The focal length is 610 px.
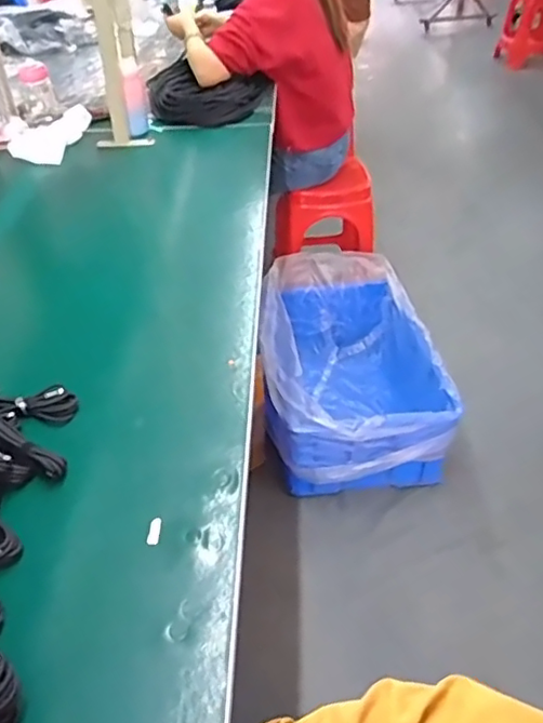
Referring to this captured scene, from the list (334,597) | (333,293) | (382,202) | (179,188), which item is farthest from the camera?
(382,202)

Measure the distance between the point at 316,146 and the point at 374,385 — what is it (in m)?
0.708

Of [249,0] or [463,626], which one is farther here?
[249,0]

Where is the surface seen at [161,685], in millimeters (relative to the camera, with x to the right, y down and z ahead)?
(-89, 263, 479)

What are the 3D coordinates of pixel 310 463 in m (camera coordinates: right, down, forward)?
(0.091, 0.242, 1.455)

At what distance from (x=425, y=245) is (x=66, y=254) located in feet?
4.503

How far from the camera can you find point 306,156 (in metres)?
1.827

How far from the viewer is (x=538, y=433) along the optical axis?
1.630m

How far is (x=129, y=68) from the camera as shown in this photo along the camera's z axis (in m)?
1.322

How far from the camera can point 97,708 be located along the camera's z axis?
1.531 ft

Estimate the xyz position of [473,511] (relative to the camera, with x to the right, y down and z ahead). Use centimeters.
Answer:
(49.6, 37.5, 155.8)

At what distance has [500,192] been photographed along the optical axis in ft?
8.061

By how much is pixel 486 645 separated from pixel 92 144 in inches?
55.56

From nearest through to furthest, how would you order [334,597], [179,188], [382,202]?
[334,597] < [179,188] < [382,202]

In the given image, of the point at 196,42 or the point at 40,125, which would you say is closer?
the point at 40,125

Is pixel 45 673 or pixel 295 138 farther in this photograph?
pixel 295 138

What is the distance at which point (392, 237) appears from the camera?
7.778 feet

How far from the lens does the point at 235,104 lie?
1453 mm

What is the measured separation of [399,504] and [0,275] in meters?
1.176

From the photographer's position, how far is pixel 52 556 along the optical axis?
0.586m

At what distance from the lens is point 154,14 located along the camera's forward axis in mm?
2184

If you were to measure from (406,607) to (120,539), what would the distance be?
3.228 feet

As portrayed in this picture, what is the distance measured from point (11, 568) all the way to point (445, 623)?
1099mm
